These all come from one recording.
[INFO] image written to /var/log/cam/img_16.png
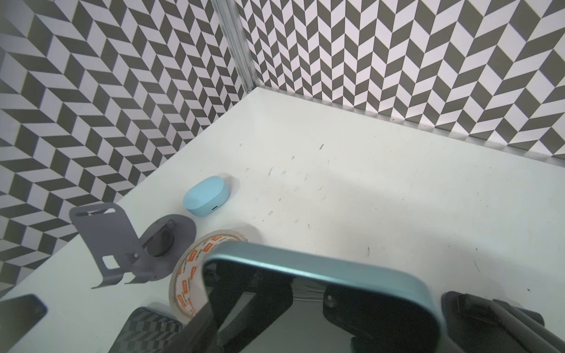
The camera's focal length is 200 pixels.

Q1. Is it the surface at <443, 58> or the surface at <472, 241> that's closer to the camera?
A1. The surface at <472, 241>.

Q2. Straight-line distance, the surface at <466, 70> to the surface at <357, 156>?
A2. 17.2 cm.

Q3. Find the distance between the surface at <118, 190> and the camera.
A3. 36.1 cm.

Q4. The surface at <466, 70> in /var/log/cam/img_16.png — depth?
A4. 26.2 cm.

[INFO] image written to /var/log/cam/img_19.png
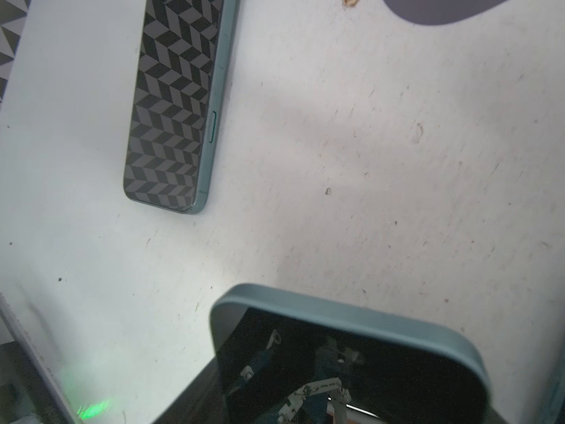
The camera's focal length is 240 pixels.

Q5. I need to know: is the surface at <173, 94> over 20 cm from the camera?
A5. No.

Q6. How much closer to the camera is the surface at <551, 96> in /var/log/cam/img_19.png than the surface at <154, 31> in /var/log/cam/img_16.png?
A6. 24.7 cm.

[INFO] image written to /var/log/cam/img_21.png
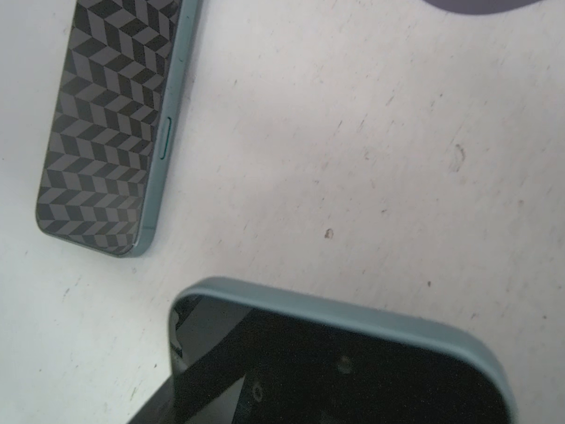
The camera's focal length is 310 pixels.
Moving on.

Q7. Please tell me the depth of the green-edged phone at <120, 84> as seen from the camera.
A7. 14.8 cm.

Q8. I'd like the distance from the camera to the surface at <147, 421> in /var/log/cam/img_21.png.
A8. 7.3 cm.

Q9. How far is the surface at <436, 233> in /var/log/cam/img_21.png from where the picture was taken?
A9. 9.9 cm.

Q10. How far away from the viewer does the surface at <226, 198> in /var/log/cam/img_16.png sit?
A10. 28.6 cm.

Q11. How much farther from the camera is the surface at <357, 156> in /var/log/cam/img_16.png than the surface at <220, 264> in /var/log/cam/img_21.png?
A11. 17.7 cm.

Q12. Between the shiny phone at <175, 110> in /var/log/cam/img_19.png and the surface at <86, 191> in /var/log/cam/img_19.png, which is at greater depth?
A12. The surface at <86, 191> in /var/log/cam/img_19.png.

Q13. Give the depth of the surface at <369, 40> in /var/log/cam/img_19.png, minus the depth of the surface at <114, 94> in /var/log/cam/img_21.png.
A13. -3.6 cm.

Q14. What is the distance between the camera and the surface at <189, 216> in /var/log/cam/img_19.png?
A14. 16.4 cm.

